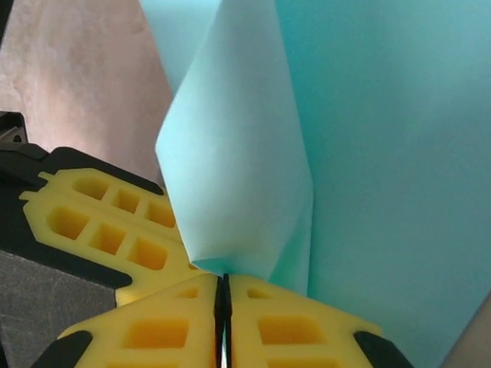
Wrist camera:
How far are you from the teal paper sheet at pixel x=400, y=18? Measure from the fingertips.

~7.5 cm

